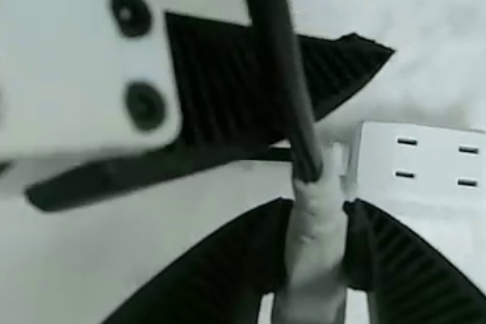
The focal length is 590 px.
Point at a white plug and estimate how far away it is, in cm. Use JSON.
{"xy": [313, 261], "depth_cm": 11.8}
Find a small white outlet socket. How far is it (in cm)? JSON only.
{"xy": [418, 175], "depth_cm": 21.8}
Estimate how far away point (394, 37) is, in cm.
23.9
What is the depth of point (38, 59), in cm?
6.2
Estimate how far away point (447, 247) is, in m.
0.212
